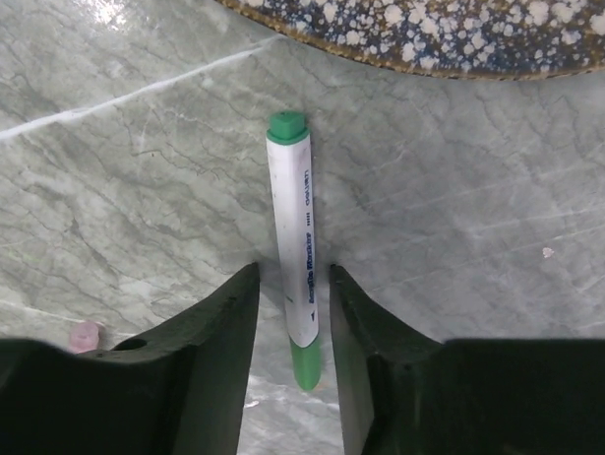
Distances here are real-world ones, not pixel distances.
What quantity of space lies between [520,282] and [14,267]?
20.1 cm

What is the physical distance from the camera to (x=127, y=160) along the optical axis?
0.126 metres

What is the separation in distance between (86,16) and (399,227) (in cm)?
11.6

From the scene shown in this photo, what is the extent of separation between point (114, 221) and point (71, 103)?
4.2 centimetres

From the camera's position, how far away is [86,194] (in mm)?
133

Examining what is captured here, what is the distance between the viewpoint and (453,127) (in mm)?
120

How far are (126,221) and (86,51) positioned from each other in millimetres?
56

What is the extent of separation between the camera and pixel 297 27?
8.6 cm

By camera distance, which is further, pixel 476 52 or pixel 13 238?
pixel 13 238

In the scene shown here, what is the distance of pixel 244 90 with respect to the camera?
0.114 metres

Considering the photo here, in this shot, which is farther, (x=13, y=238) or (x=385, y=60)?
(x=13, y=238)

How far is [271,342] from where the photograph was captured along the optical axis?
0.173 metres

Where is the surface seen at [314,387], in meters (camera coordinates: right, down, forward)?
(0.005, 0.073, 0.176)

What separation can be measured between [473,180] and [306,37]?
0.251ft

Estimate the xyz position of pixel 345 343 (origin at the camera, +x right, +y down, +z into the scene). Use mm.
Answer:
(11, 29, 97)

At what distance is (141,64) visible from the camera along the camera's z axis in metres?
0.110

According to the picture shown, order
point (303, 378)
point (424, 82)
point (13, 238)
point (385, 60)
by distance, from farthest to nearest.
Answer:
point (303, 378) → point (13, 238) → point (424, 82) → point (385, 60)

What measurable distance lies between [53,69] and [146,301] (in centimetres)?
9.1

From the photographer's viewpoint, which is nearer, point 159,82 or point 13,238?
point 159,82

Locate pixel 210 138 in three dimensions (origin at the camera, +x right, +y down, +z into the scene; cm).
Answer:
(-2.9, -2.8, 12.2)

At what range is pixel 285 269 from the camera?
0.141 meters

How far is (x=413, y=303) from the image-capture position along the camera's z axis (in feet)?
0.525

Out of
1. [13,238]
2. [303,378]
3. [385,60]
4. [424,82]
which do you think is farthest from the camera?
[303,378]
